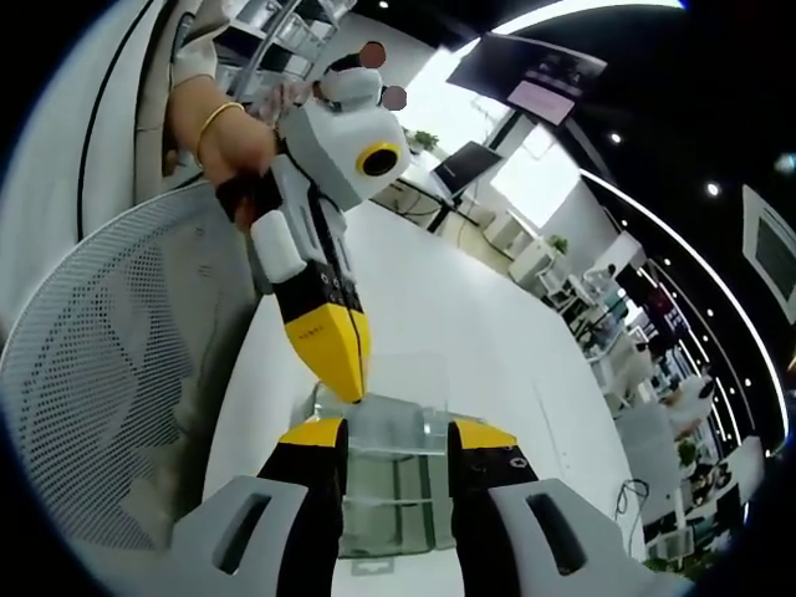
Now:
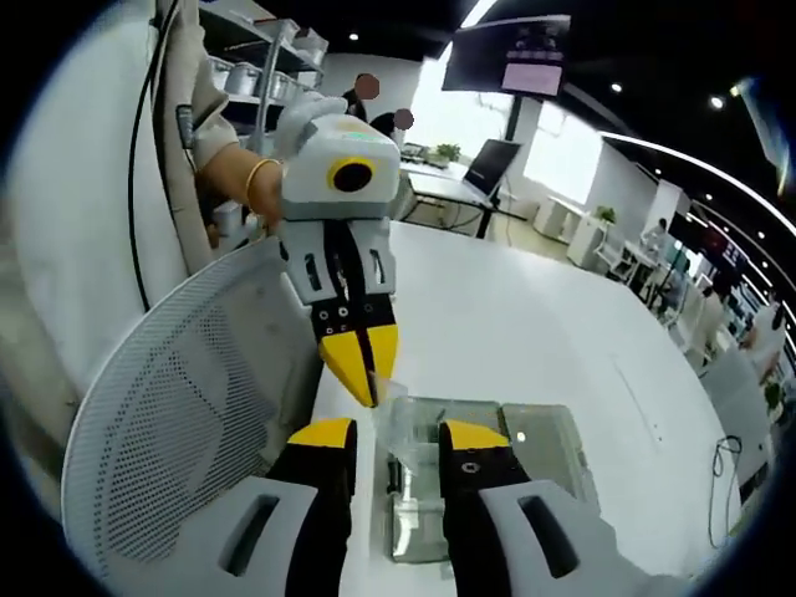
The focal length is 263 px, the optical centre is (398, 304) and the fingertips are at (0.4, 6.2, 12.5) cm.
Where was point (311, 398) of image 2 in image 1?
[230, 363]
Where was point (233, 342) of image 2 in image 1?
[162, 290]
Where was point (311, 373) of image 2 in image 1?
[234, 336]
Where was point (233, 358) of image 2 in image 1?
[159, 309]
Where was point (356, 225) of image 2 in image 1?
[326, 201]
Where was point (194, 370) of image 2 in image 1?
[117, 316]
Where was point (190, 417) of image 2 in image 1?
[107, 367]
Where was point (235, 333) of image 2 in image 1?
[165, 280]
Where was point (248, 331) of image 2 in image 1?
[180, 279]
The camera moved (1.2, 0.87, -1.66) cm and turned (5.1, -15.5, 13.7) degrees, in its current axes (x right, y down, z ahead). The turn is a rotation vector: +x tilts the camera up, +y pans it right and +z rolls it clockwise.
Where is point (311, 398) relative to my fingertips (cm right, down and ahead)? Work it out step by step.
Match in image 1: (230, 363)
Lens distortion: too large to triangulate
Estimated depth ≈ 29.4 cm
Right of the camera ≈ -10.6 cm
Down from the camera ≈ 11.5 cm
Offset = (right, down, depth) − fingertips = (-10.6, 11.5, 29.4) − (0.4, 6.2, 12.5) = (-11.0, 5.3, 16.9) cm
Between the fingers? no
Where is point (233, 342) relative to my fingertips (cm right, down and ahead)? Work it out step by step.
Match in image 1: (162, 290)
Lens distortion: too large to triangulate
Estimated depth ≈ 21.1 cm
Right of the camera ≈ -15.6 cm
Down from the camera ≈ 3.6 cm
Offset = (right, down, depth) − fingertips = (-15.6, 3.6, 21.1) − (0.4, 6.2, 12.5) = (-16.0, -2.6, 8.6) cm
Between the fingers? no
